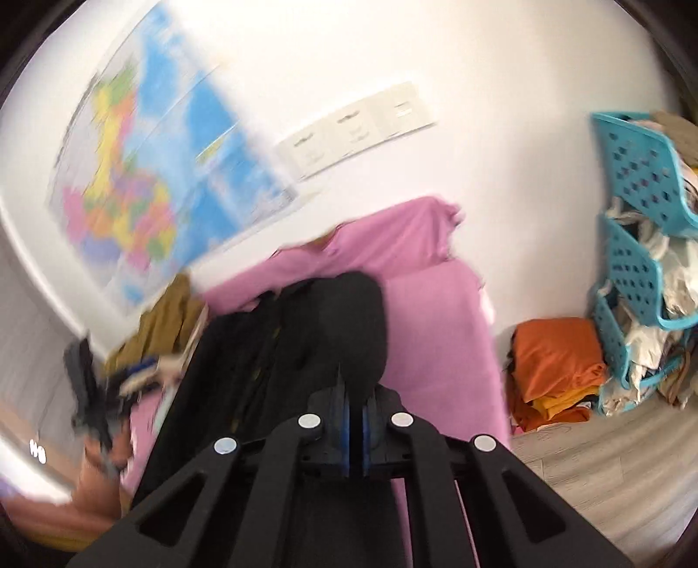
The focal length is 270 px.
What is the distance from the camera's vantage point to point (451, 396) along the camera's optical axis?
24.5 cm

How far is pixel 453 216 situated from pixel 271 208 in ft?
1.10

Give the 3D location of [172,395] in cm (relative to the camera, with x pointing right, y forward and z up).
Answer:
(-41.8, 50.3, -22.0)

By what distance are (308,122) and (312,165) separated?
0.251ft

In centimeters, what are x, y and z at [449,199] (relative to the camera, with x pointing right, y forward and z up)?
(17.5, 41.9, 17.9)

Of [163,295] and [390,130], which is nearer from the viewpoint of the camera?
[390,130]

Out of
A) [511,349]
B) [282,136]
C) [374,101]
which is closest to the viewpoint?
[374,101]

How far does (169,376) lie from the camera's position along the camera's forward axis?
49.9 cm

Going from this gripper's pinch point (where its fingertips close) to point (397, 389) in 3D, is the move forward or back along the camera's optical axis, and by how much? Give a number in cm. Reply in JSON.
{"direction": "forward", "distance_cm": 15.3}

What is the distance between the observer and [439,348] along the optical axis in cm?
29.3

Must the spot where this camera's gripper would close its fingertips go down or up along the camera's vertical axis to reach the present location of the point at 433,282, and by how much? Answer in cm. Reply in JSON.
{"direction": "up", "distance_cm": 6.5}

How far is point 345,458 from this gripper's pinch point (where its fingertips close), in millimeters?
64

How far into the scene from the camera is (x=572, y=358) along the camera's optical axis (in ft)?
1.59

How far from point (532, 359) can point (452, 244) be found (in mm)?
377

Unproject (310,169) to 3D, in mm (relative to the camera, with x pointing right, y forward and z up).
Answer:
(-66, 412, 224)

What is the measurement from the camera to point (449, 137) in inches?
13.60

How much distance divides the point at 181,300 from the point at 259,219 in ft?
0.92

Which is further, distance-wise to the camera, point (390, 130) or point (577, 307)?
point (577, 307)

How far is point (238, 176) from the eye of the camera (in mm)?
429

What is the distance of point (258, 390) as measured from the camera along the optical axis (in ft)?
1.17

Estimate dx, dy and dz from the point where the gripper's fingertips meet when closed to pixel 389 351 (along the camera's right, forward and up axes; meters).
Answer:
(0.049, 0.197, -0.024)

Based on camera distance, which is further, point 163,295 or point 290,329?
point 163,295

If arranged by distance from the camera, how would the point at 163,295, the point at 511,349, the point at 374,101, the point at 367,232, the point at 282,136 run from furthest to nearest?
the point at 511,349 > the point at 163,295 > the point at 367,232 > the point at 282,136 > the point at 374,101

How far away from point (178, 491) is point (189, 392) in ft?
1.51

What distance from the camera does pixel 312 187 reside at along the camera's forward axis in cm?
43.6

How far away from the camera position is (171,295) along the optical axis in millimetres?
551

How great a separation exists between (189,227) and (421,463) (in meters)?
0.63
